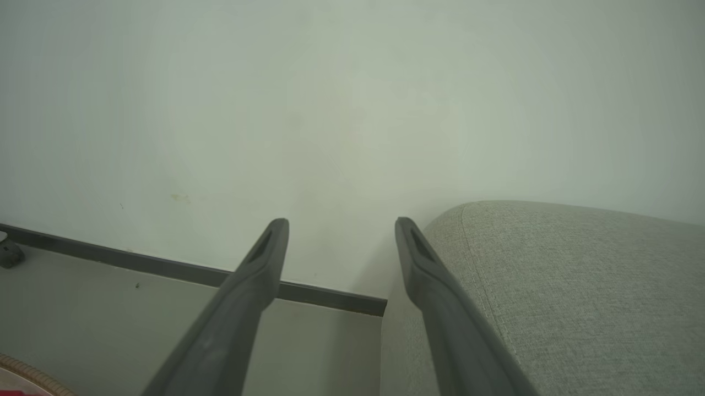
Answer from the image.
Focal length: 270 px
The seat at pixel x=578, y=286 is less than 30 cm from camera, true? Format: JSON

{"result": true}

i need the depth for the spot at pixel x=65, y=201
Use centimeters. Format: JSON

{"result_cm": 49.3}

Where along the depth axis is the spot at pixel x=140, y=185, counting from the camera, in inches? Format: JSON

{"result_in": 17.6}

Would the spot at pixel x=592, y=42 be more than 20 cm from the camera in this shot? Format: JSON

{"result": true}

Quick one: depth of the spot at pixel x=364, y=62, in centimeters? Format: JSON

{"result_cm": 30.3}

